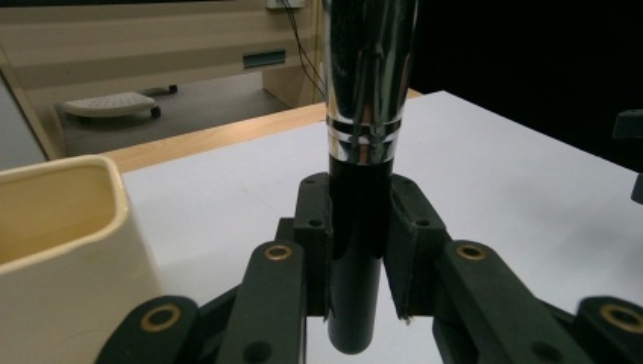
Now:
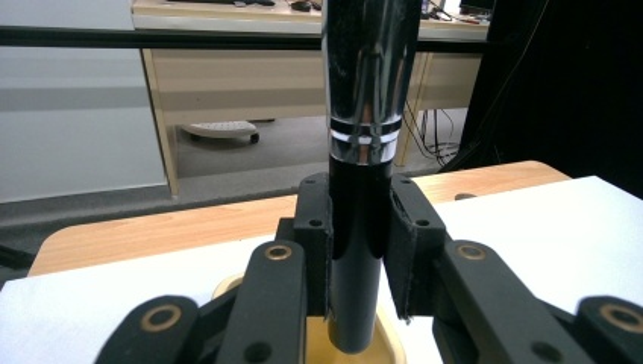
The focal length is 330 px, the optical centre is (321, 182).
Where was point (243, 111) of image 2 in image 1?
[131, 81]
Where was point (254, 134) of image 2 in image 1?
[153, 108]
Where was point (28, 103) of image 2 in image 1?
out of view
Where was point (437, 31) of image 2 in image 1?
out of view
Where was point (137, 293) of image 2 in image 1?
out of view
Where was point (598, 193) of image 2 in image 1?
[442, 103]
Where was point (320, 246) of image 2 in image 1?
on the gripper
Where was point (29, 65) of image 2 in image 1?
out of view
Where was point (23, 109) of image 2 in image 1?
out of view
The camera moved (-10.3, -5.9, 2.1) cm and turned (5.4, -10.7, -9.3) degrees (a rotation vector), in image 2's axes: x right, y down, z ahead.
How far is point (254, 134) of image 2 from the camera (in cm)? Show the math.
Match in image 1: (153, 108)
Lens distortion: small
Corrected for the turn = (153, 108) rotated by (-5.4, 10.7, 9.3) degrees = (237, 125)
Parallax in x = 237 - 254 = -17 px
Pixels from centre = 237 - 321 = -84 px
Depth = (focal length * move right - pixels from centre * move ahead) / parallax = (330 * (-10.3) - (-84) * 2.1) / (-17) = (-3399 - (-176.4)) / (-17) = -3222.6 / (-17) = 189.6 cm
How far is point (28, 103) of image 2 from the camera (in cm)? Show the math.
Match in image 1: out of view, so can't triangulate
Depth by eye ~ 105.9 cm
